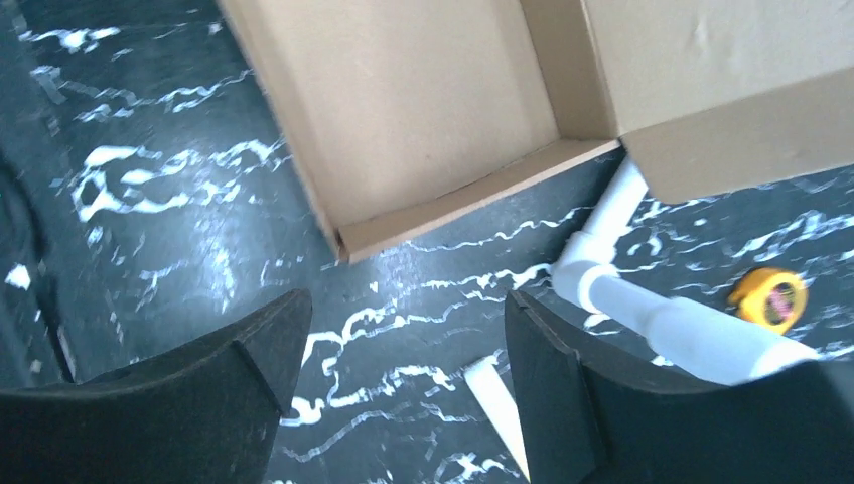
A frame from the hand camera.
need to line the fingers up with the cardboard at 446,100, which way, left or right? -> right
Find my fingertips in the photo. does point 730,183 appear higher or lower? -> Higher.
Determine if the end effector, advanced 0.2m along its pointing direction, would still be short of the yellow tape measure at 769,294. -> No.
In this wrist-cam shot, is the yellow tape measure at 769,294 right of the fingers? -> Yes.
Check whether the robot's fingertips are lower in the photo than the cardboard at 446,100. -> Yes.
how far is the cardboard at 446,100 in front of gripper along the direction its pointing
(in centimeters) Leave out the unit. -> 18.3
